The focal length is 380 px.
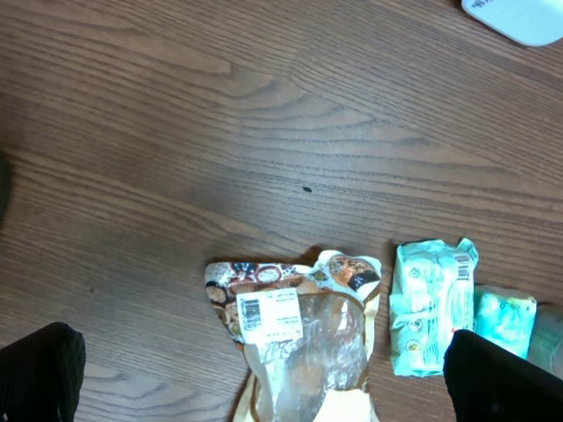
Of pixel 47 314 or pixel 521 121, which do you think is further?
pixel 521 121

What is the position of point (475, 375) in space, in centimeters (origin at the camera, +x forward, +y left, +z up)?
(8.5, -4.3, -3.6)

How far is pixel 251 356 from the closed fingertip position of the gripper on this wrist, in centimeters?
22.8

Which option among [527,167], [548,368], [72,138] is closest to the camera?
[72,138]

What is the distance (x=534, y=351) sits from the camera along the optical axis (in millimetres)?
350

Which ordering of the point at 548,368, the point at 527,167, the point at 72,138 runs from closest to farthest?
the point at 72,138
the point at 548,368
the point at 527,167

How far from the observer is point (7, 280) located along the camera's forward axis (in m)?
0.308

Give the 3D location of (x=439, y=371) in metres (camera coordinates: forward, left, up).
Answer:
(0.340, -0.138, -0.141)

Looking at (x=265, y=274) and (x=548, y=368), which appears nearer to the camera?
(x=265, y=274)

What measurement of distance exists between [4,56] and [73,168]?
0.101 metres

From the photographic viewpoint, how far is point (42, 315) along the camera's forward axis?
0.316 m

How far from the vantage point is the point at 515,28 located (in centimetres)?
32.9

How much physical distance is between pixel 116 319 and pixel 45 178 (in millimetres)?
134

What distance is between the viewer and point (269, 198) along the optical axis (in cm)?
33.2

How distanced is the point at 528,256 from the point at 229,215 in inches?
11.38

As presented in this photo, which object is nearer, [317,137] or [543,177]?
[317,137]

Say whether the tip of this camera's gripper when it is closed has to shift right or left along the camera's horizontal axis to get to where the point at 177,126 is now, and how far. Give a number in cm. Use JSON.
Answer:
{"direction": "left", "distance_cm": 8.1}

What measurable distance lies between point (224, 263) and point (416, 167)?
19.1 centimetres

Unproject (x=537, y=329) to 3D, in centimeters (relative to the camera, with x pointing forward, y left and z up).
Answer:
(35.3, -23.2, -10.8)

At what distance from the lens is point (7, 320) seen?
31.2 cm

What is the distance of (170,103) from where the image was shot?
1.021 feet

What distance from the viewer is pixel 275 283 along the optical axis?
1.020 ft

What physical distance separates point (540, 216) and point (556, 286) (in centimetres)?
7.4

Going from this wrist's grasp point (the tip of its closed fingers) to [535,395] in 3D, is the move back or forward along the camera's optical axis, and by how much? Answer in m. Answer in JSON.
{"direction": "back", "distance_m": 0.027}

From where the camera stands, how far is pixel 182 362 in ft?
1.110

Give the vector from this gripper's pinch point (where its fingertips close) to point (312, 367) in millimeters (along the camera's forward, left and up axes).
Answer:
(220, -31, -95)

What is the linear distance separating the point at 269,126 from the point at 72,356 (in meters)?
0.261
